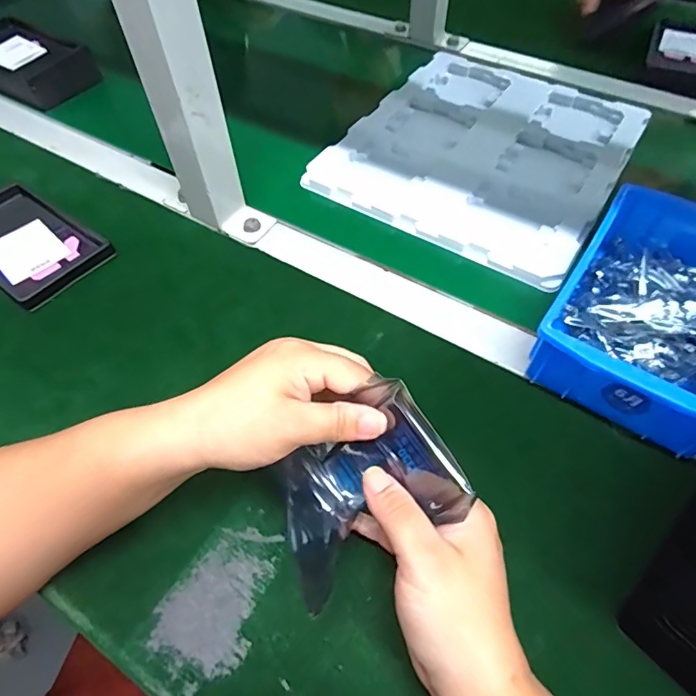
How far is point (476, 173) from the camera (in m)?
0.51
